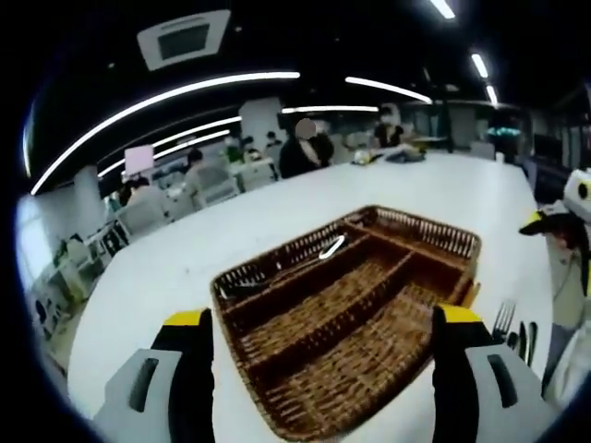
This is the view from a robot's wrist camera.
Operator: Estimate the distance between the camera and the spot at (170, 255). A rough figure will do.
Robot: roughly 48 cm
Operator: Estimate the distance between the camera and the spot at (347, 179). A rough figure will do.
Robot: roughly 87 cm
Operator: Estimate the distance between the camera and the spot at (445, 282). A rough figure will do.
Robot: roughly 22 cm
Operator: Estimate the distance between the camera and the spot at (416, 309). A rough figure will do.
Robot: roughly 21 cm
